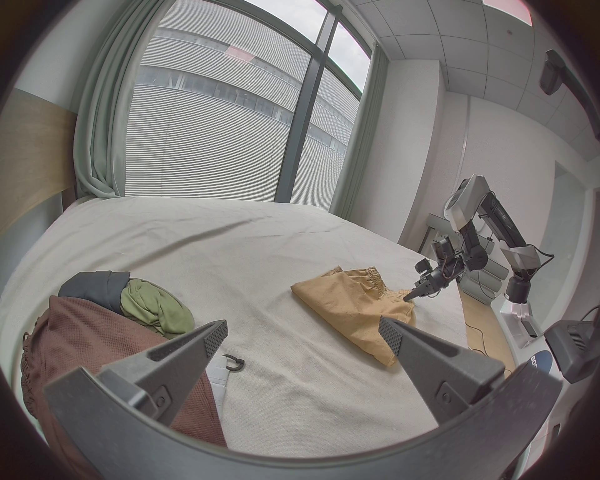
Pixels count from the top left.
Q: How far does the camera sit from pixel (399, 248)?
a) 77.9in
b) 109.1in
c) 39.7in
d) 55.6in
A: c
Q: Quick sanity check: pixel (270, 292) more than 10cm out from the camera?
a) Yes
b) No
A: a
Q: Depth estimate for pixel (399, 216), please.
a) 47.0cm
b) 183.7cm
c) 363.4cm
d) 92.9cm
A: b
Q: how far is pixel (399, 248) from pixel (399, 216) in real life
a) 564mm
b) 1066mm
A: b
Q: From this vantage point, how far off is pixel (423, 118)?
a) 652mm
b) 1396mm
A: b
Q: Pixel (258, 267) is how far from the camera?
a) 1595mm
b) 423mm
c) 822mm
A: b
